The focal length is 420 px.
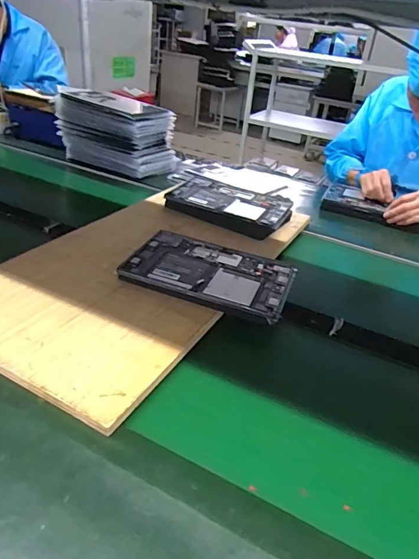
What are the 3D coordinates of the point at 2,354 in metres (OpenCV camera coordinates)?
(-0.248, 0.089, 0.503)

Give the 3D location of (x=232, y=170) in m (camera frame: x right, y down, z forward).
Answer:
(0.070, -0.335, 1.286)

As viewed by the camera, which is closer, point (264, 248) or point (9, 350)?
point (9, 350)

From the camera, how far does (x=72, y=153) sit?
117.8cm

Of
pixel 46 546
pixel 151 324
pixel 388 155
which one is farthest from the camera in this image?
pixel 388 155

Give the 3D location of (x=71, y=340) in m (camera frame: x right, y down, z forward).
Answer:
(-0.176, 0.078, 0.536)

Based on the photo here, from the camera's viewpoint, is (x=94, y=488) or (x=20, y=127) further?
(x=20, y=127)

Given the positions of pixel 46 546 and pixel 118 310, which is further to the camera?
pixel 118 310

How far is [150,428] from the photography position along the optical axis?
1.502 feet

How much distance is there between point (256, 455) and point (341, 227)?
73.2 centimetres

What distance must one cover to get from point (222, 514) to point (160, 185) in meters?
0.900

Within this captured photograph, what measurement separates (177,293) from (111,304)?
9.8cm

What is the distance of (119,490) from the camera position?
38.6 cm

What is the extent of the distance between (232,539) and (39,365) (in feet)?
0.931

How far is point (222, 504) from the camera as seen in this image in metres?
0.386

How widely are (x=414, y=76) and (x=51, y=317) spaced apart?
0.912 m

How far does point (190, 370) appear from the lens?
54.5 centimetres

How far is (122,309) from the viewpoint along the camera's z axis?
59.5 centimetres

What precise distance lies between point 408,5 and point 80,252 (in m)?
0.671

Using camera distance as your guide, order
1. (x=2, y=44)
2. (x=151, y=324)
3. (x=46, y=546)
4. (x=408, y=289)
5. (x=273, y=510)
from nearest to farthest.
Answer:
(x=46, y=546), (x=273, y=510), (x=151, y=324), (x=408, y=289), (x=2, y=44)

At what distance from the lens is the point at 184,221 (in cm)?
84.6

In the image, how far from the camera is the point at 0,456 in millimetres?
414

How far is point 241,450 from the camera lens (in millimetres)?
459
